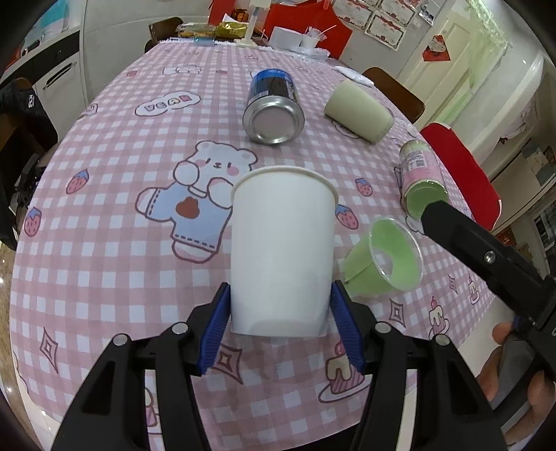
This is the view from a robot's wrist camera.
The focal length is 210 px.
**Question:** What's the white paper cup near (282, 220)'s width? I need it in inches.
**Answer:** 2.2 inches

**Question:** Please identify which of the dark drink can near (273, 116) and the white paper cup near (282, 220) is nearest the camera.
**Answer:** the white paper cup

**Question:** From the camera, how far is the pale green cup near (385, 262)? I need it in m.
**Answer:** 0.199 meters

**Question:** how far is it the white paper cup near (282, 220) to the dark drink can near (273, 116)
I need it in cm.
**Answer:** 14.0 centimeters

